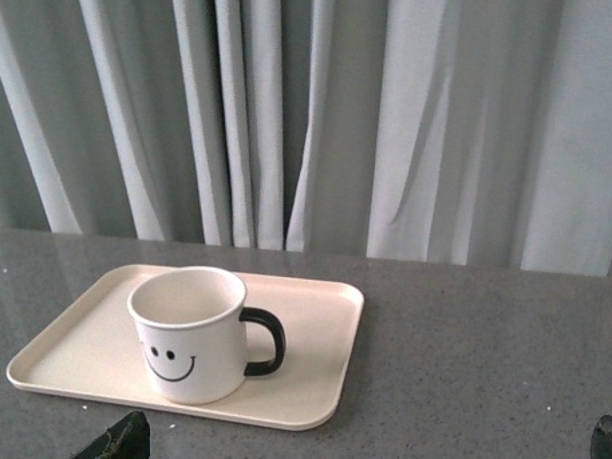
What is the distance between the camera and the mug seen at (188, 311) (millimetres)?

Somewhere near 487 millimetres.

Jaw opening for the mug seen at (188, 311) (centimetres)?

About 10.4 centimetres across.

